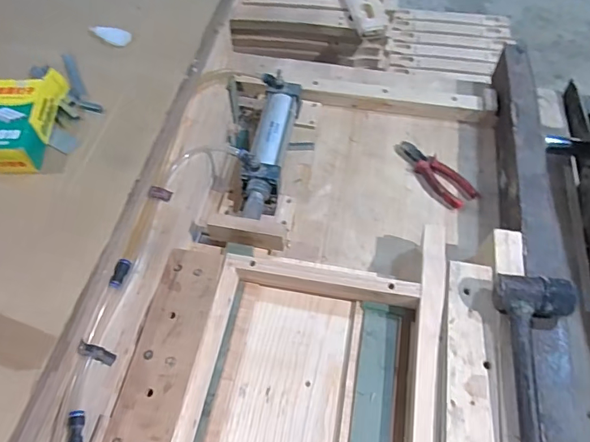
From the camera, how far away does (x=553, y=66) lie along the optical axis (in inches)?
79.93

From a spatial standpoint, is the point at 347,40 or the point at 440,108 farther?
the point at 347,40

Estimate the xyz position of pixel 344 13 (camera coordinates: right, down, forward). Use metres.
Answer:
(0.119, -0.503, 1.100)

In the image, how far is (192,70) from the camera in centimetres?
70.0

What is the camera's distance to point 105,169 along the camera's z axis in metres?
0.594

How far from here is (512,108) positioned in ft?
2.478

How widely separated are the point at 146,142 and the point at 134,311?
0.230 meters

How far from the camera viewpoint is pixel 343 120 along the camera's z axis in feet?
2.792

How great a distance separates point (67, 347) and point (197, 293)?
0.579ft

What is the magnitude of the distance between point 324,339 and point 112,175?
366 millimetres

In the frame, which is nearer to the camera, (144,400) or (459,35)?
(144,400)

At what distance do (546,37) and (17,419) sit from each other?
246.7cm

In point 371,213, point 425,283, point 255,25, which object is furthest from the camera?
point 255,25

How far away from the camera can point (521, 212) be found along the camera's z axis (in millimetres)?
651

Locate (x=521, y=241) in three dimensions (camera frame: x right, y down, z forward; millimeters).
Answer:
(311, 28, 626)

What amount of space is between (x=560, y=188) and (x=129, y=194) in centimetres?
68.1

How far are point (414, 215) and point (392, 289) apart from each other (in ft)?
0.616

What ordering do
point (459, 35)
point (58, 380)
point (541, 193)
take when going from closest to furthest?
point (58, 380)
point (541, 193)
point (459, 35)

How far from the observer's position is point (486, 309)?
0.579 meters

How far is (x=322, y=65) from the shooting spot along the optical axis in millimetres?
937

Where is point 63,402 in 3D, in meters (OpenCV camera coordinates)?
(-0.267, 0.210, 0.499)

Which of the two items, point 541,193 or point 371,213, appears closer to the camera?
point 541,193

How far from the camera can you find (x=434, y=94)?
0.851m
